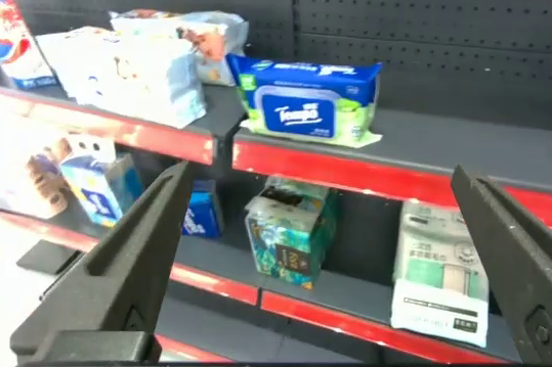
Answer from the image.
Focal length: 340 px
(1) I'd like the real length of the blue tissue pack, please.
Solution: Approximately 6.6 inches.
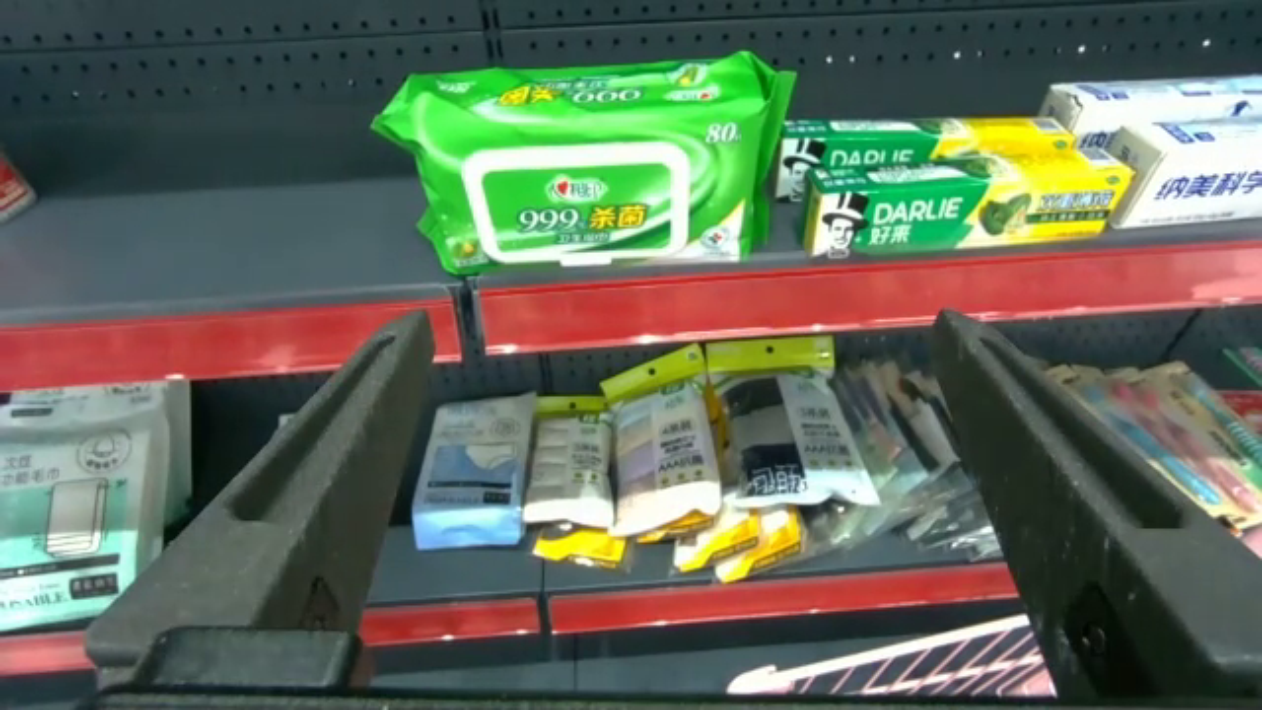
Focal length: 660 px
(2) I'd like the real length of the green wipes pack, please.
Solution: Approximately 7.3 inches.
